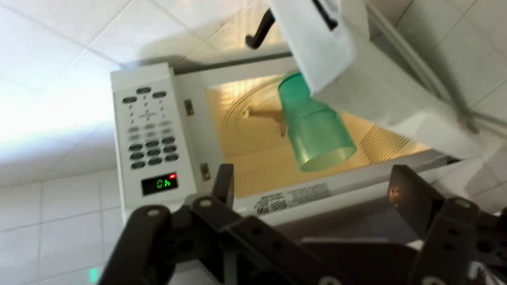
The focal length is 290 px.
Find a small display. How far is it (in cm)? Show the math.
Location: (161, 183)
Opposite edges: (142, 188), (177, 179)
Size in pixels = sqrt((177 - 142)^2 + (188 - 179)^2) = 36 px
Actual size ≈ 3.8 cm
Depth = focal length * actual size / size in pixels = 290 * 3.8 / 36 = 30.6 cm
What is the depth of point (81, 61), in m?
0.39
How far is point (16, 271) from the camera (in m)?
0.53
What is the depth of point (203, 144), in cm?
37.8
